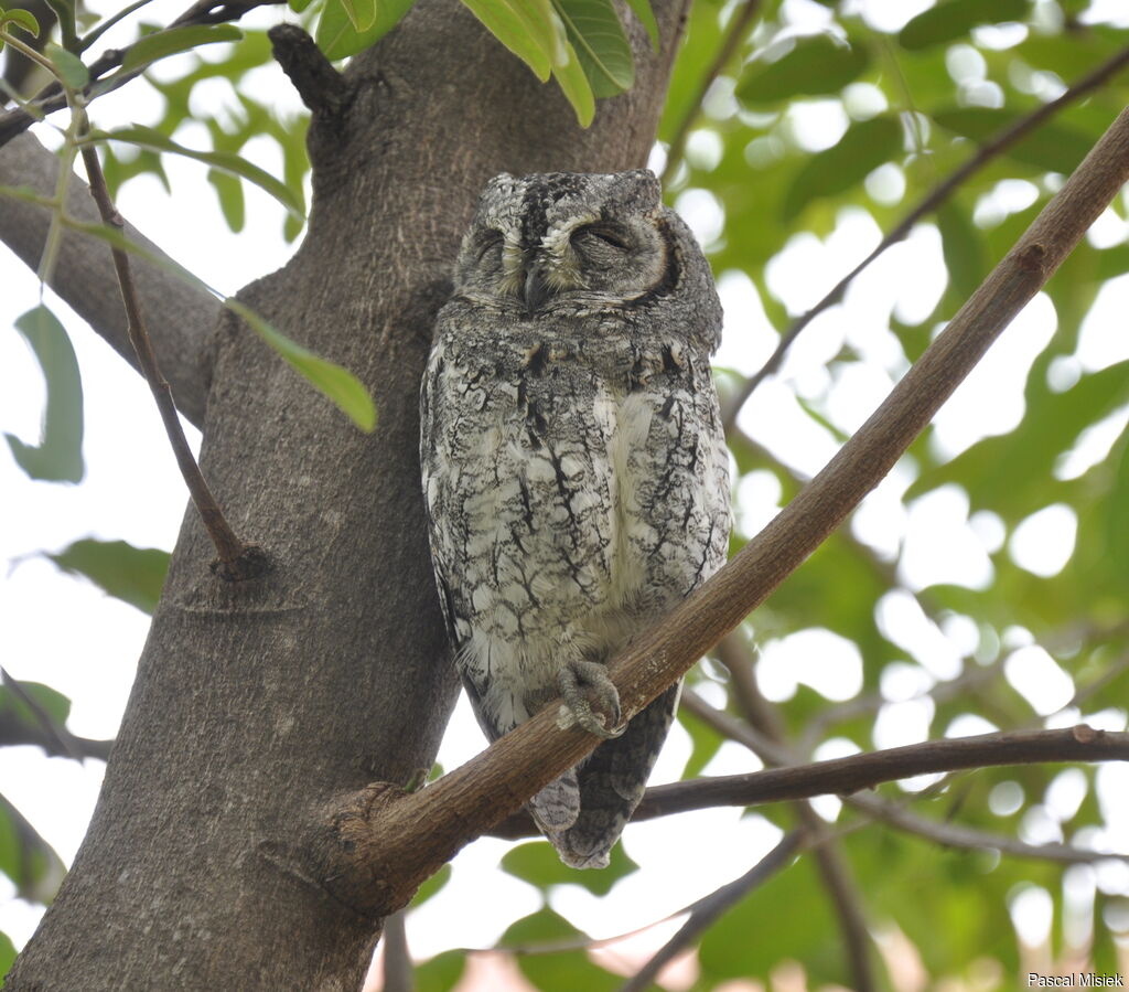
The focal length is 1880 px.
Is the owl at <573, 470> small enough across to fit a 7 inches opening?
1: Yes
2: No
1

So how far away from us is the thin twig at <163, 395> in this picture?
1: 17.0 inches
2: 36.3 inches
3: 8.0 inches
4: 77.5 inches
1

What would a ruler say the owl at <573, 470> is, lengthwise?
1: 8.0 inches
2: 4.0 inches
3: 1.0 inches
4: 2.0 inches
1

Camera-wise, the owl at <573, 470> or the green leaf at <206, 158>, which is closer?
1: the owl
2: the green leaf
2

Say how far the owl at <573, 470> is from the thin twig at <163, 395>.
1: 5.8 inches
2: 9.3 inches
1

